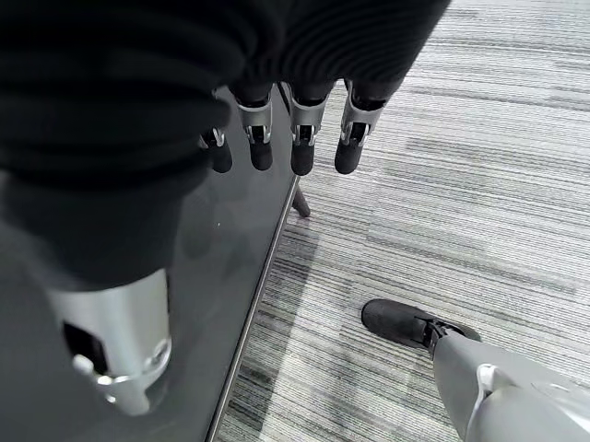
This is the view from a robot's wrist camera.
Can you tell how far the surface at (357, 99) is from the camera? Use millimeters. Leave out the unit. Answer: 99
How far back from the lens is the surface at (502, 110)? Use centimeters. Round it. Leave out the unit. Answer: 55
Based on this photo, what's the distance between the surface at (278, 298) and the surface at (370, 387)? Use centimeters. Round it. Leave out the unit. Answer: 22
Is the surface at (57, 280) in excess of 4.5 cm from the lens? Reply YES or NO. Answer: YES
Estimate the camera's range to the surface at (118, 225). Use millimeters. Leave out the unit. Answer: 59
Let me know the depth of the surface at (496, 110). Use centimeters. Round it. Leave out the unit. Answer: 56
